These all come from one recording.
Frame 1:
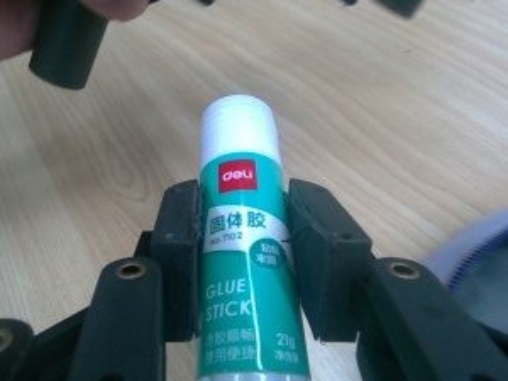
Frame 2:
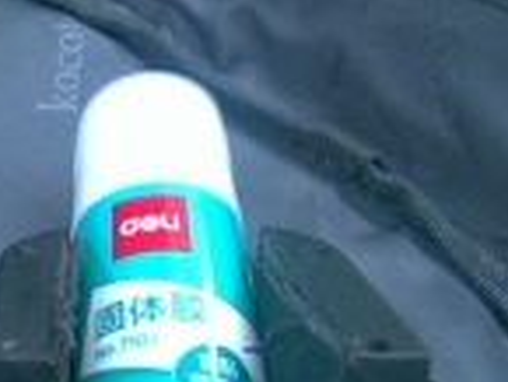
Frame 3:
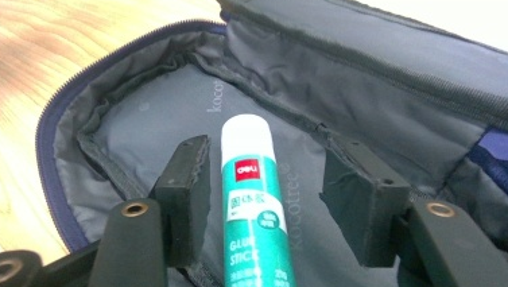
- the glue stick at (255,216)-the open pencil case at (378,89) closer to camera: the glue stick
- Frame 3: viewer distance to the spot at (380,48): 6 inches
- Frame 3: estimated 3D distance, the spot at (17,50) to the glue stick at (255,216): 12 inches
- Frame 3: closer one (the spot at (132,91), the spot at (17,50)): the spot at (132,91)
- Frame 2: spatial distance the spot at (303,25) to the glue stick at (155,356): 4 inches
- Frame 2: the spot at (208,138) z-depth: 4 inches
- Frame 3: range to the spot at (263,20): 7 inches
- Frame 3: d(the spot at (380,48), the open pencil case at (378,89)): 1 inch
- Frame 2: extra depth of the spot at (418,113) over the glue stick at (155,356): 3 inches
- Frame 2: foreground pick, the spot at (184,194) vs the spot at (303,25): the spot at (184,194)
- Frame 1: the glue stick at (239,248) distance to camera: 3 inches
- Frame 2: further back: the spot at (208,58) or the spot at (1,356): the spot at (208,58)
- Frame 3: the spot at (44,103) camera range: 8 inches
